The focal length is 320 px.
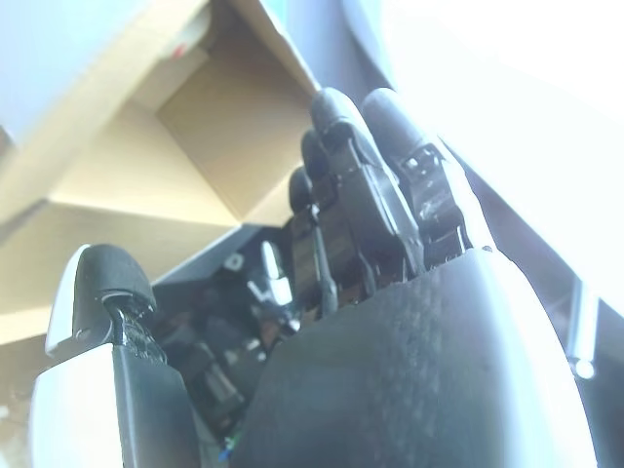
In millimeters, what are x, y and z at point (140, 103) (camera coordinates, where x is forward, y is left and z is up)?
(344, 208, 157)

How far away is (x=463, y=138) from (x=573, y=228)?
0.559 feet

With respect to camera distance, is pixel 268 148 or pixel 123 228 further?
pixel 268 148

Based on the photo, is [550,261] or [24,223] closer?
[24,223]

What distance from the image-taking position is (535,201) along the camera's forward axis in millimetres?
396

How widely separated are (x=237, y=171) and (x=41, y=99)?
0.20 m

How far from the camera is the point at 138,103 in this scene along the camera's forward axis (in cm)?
34.1

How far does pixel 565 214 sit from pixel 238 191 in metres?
0.37

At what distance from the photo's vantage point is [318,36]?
435mm

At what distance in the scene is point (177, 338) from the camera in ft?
8.19

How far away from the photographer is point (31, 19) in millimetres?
153

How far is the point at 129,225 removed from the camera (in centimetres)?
22.1

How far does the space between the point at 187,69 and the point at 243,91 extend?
6.8 centimetres

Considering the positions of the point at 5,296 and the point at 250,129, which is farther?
the point at 250,129

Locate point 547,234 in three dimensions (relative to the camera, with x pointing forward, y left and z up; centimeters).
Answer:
(40.5, -27.1, 1.9)

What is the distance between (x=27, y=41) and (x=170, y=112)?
21.7 centimetres

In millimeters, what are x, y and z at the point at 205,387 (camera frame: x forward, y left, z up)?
(2441, 978, -1055)

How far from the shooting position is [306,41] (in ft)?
1.40

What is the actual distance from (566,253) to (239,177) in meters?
0.40

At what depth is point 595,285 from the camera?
379mm

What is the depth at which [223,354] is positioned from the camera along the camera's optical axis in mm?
2436

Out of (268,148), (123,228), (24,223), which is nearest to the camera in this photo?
(24,223)

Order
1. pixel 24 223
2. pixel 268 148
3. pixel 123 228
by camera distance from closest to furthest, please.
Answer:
1. pixel 24 223
2. pixel 123 228
3. pixel 268 148
